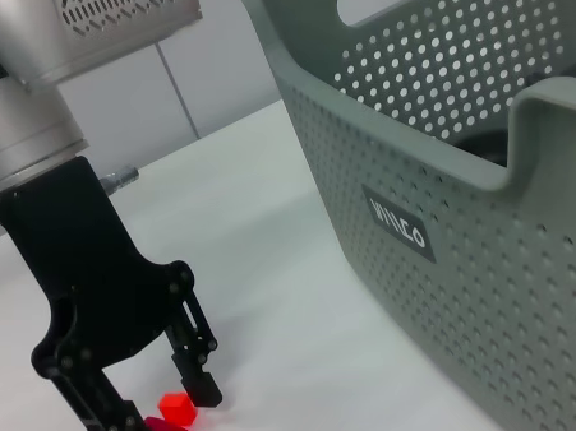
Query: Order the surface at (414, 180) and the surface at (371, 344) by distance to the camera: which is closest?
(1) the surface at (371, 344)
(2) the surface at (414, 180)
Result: 2
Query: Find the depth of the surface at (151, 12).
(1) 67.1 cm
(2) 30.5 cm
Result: 2
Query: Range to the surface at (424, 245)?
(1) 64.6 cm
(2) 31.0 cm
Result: 2
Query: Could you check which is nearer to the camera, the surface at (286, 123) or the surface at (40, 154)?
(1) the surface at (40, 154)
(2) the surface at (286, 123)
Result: 1
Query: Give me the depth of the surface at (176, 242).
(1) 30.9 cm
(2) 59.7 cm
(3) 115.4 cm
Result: 2
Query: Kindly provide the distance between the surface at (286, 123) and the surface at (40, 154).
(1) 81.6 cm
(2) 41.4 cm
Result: 2
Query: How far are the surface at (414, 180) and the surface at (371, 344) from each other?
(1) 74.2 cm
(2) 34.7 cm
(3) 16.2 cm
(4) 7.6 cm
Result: 3
